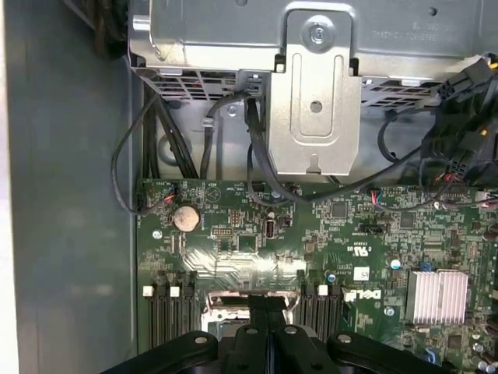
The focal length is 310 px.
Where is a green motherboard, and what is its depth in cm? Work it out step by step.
Pixel: (212, 241)
Endpoints: (137, 263), (492, 285)
Size in pixels = √((492 − 137)² + (285 − 263)²) = 356 px
Real size ≈ 30.5 cm
Distance = focal length × real size ÷ size in pixels = 310 × 30.5 ÷ 356 = 26.6 cm
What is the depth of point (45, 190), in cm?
12.7
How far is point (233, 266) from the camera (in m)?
0.253
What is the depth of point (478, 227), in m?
0.257
